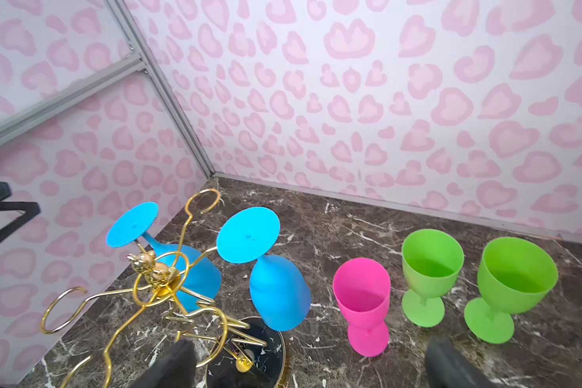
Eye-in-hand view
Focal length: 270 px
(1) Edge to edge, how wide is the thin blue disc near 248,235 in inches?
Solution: That'd be about 3.0 in.
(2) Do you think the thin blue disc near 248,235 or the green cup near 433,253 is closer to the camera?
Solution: The thin blue disc is nearer.
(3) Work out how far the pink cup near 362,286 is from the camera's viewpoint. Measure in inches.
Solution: It's roughly 16.9 in from the lens.
